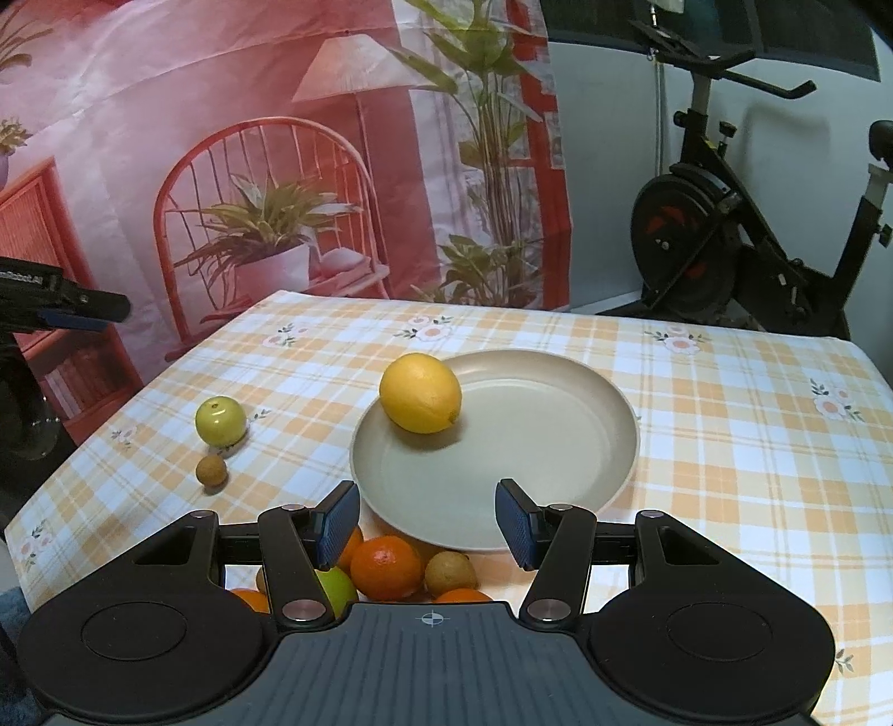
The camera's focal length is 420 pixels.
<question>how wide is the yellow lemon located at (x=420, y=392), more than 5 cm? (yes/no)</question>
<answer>Yes</answer>
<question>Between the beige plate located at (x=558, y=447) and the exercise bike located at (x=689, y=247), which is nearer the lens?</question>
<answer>The beige plate</answer>
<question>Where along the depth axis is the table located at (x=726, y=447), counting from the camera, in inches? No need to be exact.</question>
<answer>Around 10 in</answer>
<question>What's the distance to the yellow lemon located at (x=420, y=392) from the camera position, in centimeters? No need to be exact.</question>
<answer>Around 29 cm</answer>
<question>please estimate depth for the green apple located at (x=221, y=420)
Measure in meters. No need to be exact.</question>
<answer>Around 0.33 m</answer>
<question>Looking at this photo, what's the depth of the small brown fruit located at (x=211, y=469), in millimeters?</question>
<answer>Around 302 mm</answer>
